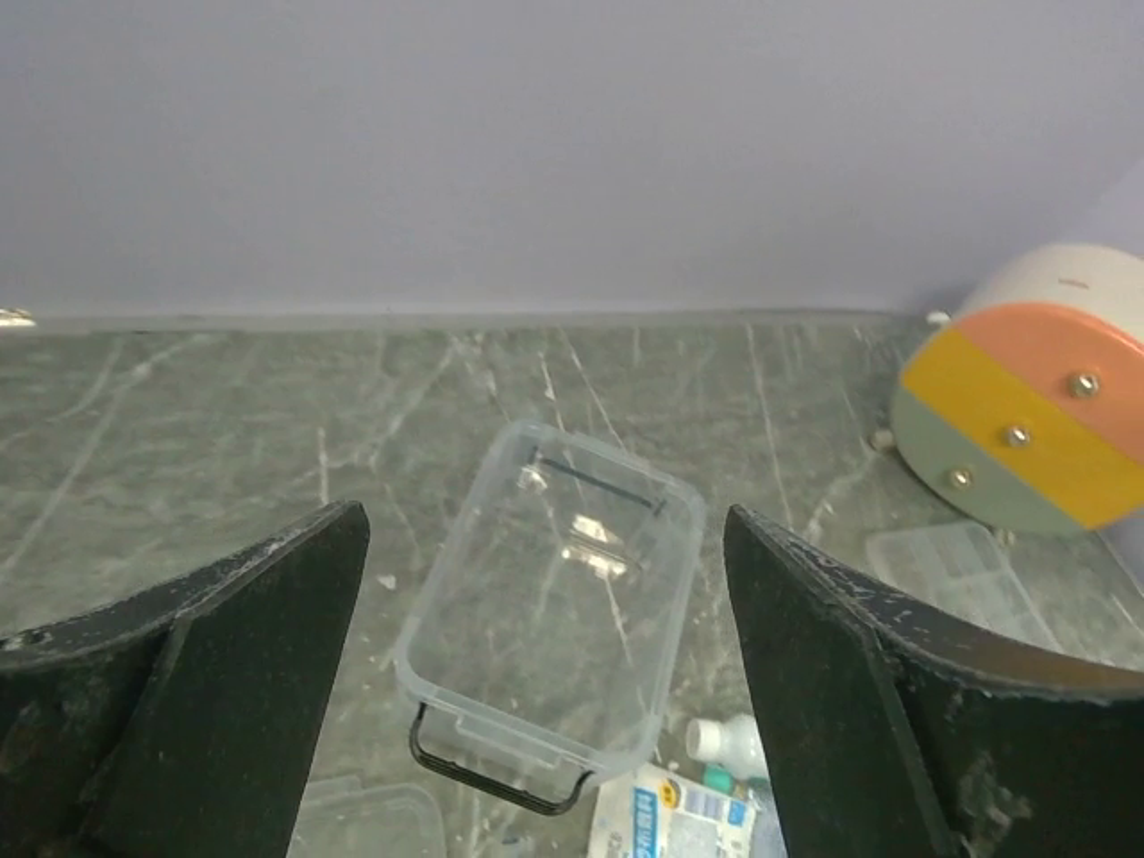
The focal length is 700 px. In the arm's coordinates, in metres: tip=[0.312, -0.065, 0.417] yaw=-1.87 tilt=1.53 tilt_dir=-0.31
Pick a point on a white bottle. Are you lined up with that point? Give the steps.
White bottle: pixel (733, 746)
Where the gripper would land if it went straight down: (419, 824)
Offset right in the picture: about 0.216 m
Offset up in the picture: about 0.057 m
Picture right, in the arm's axes = (cos(yaw), sin(yaw)) = (cos(-1.87), sin(-1.87)) = (-0.295, -0.956)
Picture up, in the arm's axes = (-sin(yaw), cos(yaw)) = (0.956, -0.295)
Move = offset right * picture right + offset up * picture up = 0.216 * (-0.295, -0.956) + 0.057 * (0.956, -0.295) = (-0.009, -0.223) m
New position = tip + move = (0.312, -0.065) + (-0.009, -0.223) = (0.303, -0.288) m
Distance to move = sqrt((-0.009)^2 + (-0.223)^2) = 0.223 m
Lined up (within 0.02 m)? 0.223 >= 0.02, so no
